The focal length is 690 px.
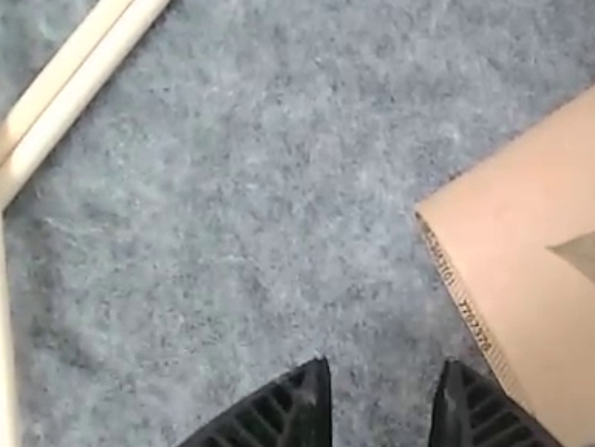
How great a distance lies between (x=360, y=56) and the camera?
0.17 meters

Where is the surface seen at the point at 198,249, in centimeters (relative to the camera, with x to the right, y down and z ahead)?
(-2.2, 0.6, 16.0)

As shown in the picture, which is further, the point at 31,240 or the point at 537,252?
the point at 31,240

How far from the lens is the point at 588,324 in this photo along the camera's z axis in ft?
0.33

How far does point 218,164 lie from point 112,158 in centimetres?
2.4

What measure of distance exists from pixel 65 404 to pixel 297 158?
7.3cm

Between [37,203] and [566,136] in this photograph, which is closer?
[566,136]

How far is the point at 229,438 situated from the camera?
0.353 feet

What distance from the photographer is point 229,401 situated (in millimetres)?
152

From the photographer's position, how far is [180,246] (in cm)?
16.0

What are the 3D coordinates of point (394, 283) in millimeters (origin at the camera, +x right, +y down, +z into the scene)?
(22, 14, 156)

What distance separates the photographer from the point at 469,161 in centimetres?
16.1

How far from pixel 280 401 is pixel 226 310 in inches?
1.63

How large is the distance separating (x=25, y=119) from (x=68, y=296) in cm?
4.0

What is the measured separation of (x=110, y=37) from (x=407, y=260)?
84 millimetres

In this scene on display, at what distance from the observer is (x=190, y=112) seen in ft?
0.55

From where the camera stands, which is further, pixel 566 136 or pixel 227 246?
pixel 227 246

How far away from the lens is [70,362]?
0.15m

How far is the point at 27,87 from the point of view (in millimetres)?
169

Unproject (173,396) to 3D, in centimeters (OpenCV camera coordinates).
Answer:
(-2.7, 3.7, 15.3)

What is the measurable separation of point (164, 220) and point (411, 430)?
2.85 inches
